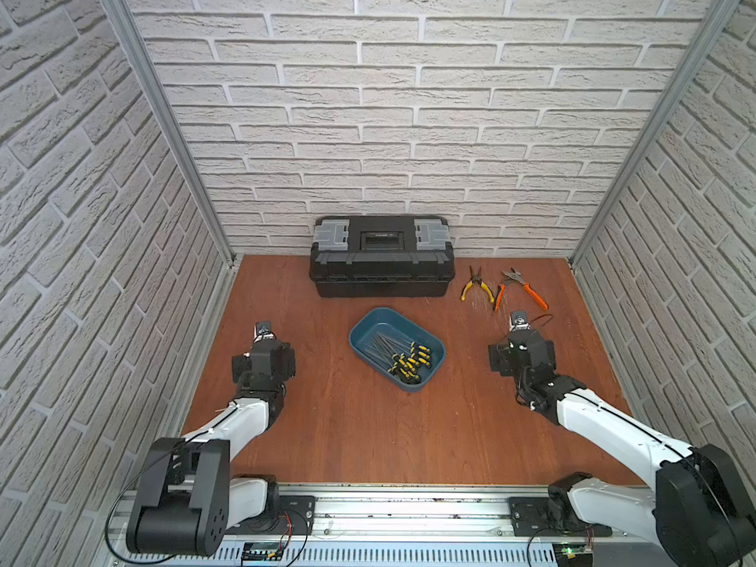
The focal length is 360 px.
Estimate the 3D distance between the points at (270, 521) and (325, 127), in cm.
88.4
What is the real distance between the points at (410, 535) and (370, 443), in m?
0.20
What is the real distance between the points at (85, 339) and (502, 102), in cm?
101.9
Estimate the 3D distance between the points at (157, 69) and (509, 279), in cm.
108.0
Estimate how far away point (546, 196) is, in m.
1.09
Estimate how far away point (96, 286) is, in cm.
69.2
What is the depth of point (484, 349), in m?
1.02
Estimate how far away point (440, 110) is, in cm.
89.8
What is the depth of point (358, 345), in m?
1.01
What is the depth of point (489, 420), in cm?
89.1
